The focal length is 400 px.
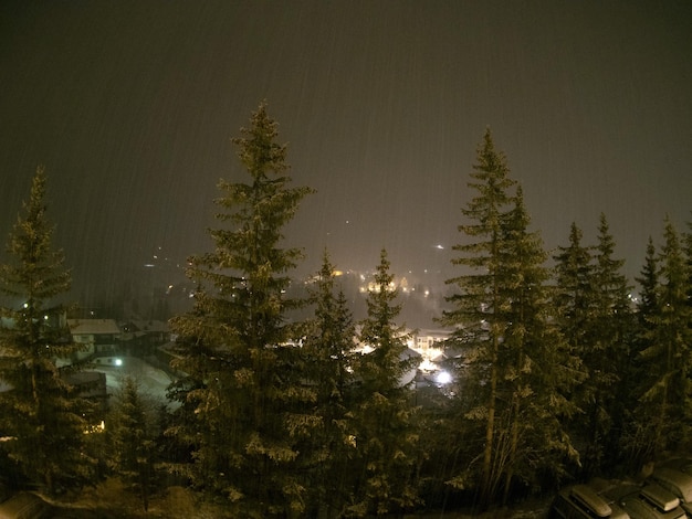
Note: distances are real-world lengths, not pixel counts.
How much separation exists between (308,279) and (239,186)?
4390mm

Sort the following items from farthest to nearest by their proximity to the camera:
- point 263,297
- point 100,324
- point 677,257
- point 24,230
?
point 100,324 → point 677,257 → point 24,230 → point 263,297

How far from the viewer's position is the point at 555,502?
13.9 meters

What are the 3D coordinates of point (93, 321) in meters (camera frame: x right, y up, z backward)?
(-33.44, -8.27, -53.41)

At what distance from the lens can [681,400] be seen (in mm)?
18094

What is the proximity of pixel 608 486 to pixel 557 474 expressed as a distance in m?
2.21

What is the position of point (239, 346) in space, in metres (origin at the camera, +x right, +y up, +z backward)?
(-2.85, -2.32, -10.79)

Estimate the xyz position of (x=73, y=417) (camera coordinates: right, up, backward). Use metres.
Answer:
(-9.52, -5.54, -14.09)

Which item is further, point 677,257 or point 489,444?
point 677,257

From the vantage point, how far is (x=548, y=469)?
61.0 ft

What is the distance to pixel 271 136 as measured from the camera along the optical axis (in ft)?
36.2

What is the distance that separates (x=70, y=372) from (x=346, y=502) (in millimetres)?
11014

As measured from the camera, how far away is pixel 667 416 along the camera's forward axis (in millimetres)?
18547

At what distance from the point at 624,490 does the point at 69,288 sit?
2124 cm

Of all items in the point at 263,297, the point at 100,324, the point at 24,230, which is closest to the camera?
the point at 263,297

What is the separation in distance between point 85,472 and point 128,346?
146ft

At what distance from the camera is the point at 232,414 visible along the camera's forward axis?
10.8m

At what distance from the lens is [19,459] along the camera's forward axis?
1377 centimetres

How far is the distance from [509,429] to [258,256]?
10774mm

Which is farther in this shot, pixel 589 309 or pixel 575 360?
pixel 589 309

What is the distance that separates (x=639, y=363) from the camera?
2077 cm

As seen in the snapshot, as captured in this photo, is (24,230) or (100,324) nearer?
(24,230)

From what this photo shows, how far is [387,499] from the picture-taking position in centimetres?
1389
